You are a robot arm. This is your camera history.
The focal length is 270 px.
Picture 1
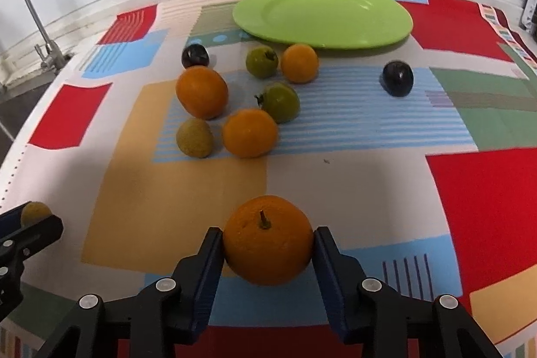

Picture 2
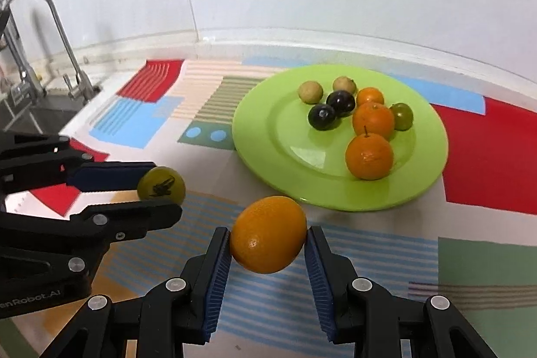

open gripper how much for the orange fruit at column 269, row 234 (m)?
About 0.035m across.
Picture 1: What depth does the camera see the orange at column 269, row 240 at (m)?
0.097m, roughly.
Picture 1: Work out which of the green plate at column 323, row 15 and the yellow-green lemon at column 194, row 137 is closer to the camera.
The yellow-green lemon is nearer the lens.
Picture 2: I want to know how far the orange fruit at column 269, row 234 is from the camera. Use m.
Roughly 0.100m from the viewpoint.
